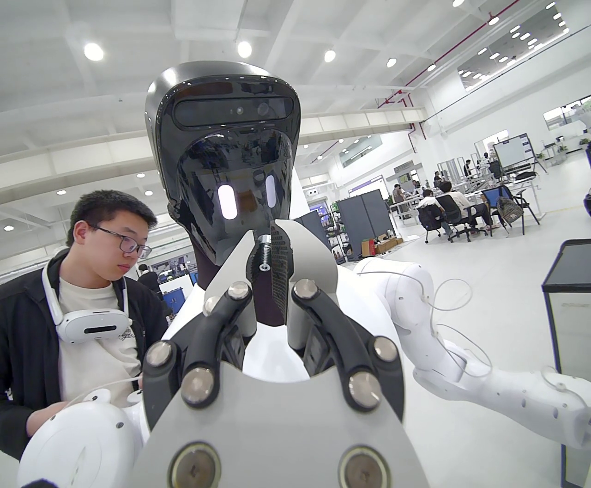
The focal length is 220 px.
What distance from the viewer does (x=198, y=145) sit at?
196 millimetres

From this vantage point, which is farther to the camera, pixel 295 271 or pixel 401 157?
pixel 401 157

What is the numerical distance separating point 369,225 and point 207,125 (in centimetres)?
477.5

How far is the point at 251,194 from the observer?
23.8 cm

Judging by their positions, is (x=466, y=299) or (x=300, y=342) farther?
(x=466, y=299)

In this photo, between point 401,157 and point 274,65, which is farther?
point 401,157

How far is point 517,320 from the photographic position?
1538 mm

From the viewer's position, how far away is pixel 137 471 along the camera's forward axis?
0.141 feet

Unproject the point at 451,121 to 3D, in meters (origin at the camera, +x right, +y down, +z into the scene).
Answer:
(4.836, -3.267, 5.929)

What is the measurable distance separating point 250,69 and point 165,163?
11.3 centimetres

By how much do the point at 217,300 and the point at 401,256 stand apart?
4560mm

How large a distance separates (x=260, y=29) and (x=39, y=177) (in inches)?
161.27

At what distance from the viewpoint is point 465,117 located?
5.560 meters

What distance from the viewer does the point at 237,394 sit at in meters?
0.057

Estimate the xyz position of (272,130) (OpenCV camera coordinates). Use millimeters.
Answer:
(-10, -106, 220)

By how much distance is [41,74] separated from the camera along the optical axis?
2.519 metres

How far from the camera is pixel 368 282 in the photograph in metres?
0.380
